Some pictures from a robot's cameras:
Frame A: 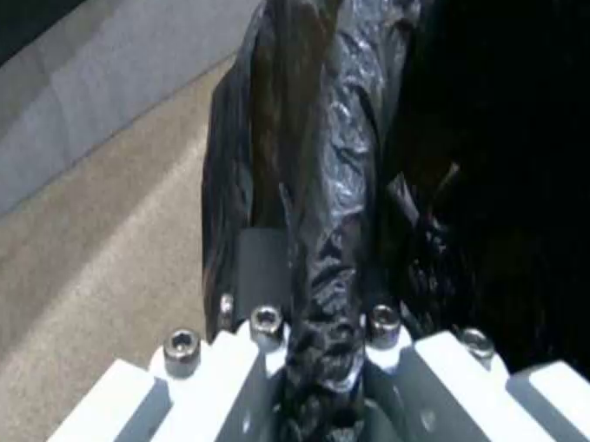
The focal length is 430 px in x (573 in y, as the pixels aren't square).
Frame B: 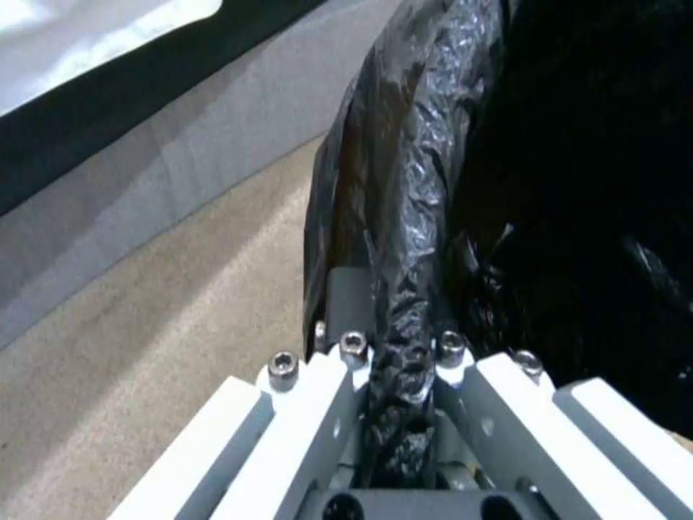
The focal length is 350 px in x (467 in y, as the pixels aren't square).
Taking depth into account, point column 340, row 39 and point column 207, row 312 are 15.7 in apart.
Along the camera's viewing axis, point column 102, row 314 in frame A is 17.9 in out.
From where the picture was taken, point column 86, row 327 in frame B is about 18.3 in away.
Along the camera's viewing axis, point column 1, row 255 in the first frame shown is 18.4 in out.
